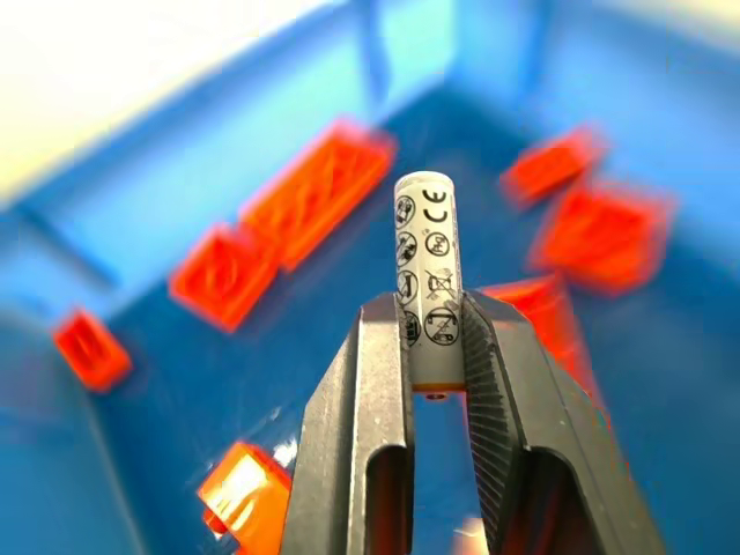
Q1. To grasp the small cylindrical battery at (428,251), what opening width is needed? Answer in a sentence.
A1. The true width of the small cylindrical battery at (428,251) is 1.4 centimetres.

